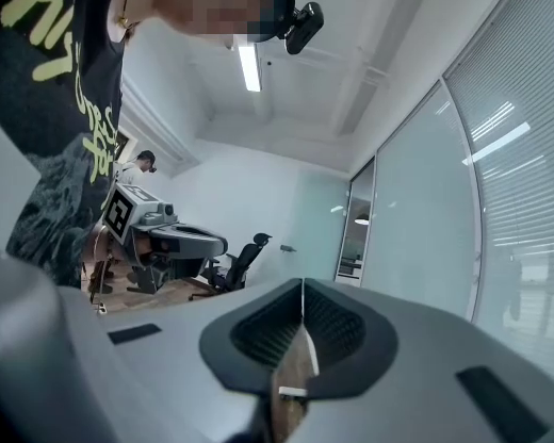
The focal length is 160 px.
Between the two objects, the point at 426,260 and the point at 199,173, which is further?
the point at 199,173

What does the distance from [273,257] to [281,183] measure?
1.085m

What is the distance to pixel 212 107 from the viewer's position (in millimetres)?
2572

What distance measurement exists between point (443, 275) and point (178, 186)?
10.995 feet

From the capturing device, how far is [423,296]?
54.9cm

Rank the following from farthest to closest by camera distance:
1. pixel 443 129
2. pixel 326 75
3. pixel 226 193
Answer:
pixel 226 193, pixel 326 75, pixel 443 129

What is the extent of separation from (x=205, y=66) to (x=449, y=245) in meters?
3.370

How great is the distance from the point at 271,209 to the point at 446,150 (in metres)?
2.087

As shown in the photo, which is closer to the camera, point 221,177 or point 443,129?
point 443,129

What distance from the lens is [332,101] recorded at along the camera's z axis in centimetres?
195.2

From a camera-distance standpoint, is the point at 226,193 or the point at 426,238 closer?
the point at 426,238

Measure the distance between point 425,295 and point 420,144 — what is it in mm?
876

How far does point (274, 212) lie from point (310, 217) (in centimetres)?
52.7

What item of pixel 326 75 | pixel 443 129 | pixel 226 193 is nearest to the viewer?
pixel 443 129

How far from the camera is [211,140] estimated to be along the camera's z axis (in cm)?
272.0

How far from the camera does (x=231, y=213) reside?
240.4 cm

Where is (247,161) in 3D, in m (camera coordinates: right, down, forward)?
(-0.507, -0.985, 2.547)

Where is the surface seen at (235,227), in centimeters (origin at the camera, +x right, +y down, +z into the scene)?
(-59.6, 9.1, 235.2)

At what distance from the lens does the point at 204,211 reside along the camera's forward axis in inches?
97.47

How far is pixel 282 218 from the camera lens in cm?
229.8

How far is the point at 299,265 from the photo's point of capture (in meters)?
2.126

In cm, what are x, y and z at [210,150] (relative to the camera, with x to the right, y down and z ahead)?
(-124.6, -124.1, 267.9)

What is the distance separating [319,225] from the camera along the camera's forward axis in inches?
86.00
